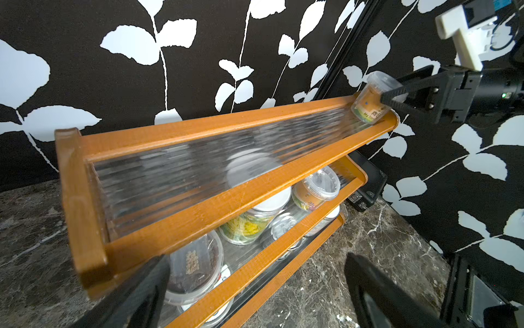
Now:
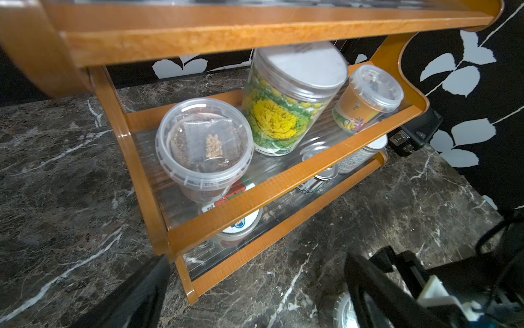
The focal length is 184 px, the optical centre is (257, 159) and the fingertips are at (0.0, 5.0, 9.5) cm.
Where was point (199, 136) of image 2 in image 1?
[180, 255]
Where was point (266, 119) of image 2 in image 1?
[235, 224]
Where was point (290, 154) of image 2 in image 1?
[260, 236]
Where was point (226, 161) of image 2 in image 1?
[201, 276]
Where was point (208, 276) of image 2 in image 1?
out of view
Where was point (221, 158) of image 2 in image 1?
[198, 273]
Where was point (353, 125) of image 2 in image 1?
[307, 206]
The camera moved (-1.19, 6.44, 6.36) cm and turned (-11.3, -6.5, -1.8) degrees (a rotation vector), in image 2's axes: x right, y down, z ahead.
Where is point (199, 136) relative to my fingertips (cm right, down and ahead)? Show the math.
In image 1: (180, 255)
Lens distortion: small, but non-square pixels can throw off triangulation
Estimated depth ≈ 13.9 cm
Right of the camera = (x - centre x) · depth / focal length = (199 - 257) · 13.9 / 184 = -4.4 cm
Down from the camera = (y - centre y) · depth / focal length = (136 - 159) · 13.9 / 184 = -1.7 cm
From the fingertips = (right, down, depth) - fingertips = (-4.4, -1.7, 13.9) - (0.0, 5.0, 9.5) = (-4.4, -6.7, 4.4) cm
Would closing now pinch that exact spot? no
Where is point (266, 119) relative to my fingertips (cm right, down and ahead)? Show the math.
In image 1: (235, 224)
Lens distortion: small, but non-square pixels can throw off triangulation
Estimated depth ≈ 17.7 cm
Right of the camera ≈ 0.9 cm
Down from the camera ≈ -3.6 cm
From the fingertips = (right, down, depth) - fingertips = (0.9, -3.6, 17.7) - (0.0, 5.0, 9.5) = (0.9, -8.6, 8.2) cm
Would closing now pinch that exact spot? no
